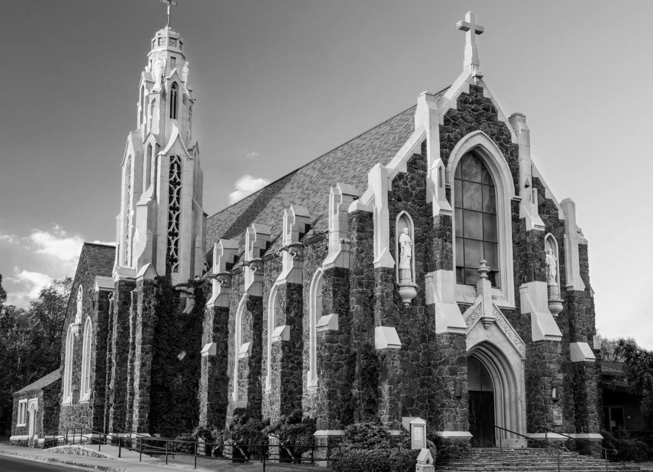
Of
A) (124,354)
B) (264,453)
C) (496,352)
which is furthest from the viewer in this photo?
(124,354)

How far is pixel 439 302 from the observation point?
26.2 meters

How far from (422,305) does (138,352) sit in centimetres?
1418

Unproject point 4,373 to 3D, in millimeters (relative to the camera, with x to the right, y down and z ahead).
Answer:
(-23492, 10035, 60000)

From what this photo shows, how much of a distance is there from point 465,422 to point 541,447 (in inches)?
138

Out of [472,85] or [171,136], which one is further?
[171,136]

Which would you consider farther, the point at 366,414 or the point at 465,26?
the point at 465,26

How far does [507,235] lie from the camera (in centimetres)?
2909

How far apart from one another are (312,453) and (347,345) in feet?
11.7

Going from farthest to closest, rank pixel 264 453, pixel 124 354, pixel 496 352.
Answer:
pixel 124 354 → pixel 496 352 → pixel 264 453

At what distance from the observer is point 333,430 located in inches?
1000

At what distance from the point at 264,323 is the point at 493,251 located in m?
9.17

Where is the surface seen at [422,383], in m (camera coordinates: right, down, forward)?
(3.03, 4.64, 25.94)

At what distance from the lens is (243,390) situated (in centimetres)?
3198

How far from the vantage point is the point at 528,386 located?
2773cm

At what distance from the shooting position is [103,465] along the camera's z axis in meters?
26.1

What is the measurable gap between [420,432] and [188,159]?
69.0 ft

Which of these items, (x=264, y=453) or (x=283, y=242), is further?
(x=283, y=242)

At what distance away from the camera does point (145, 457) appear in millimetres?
30641

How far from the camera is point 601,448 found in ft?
92.7

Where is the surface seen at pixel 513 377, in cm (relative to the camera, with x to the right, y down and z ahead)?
(628, 476, 2767)

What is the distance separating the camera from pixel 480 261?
91.8ft

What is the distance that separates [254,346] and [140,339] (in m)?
6.19
